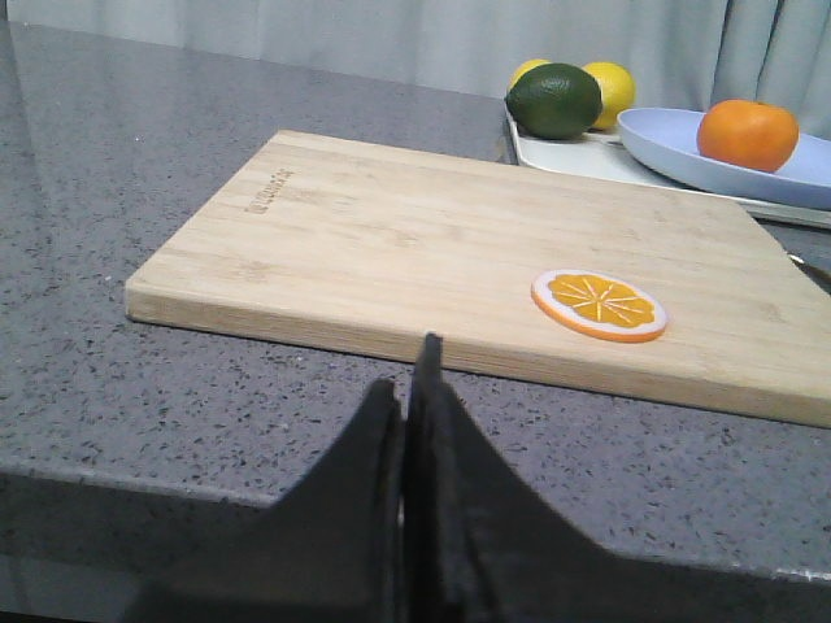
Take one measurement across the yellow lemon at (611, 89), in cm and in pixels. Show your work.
Physical size: about 5.7 cm
Edge pixels: (607, 63), (616, 120)
Apparent size = sqrt((616 - 607)^2 + (120 - 63)^2) = 58 px
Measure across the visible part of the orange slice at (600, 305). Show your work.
Physical size: about 5.7 cm
Edge pixels: (534, 283), (665, 327)
Apparent size = sqrt((665 - 534)^2 + (327 - 283)^2) = 138 px
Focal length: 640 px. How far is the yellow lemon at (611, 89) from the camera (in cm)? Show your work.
Distance = focal length * physical size / apparent size = 640 * 5.7 / 58 = 62.9 cm
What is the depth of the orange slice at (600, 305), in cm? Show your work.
Distance = focal length * physical size / apparent size = 640 * 5.7 / 138 = 26.4 cm
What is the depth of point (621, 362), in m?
0.248
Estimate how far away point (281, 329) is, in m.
0.250
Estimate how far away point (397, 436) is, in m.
0.113
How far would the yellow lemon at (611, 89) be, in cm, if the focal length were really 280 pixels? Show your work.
Distance = focal length * physical size / apparent size = 280 * 5.7 / 58 = 27.5 cm
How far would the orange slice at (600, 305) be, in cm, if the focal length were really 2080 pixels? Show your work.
Distance = focal length * physical size / apparent size = 2080 * 5.7 / 138 = 85.9 cm
